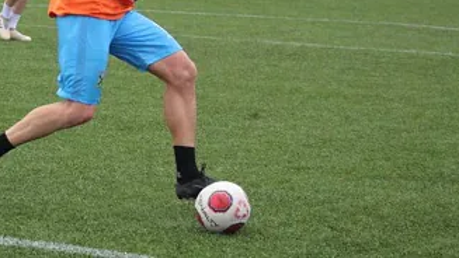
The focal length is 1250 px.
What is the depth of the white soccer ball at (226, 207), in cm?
592.2
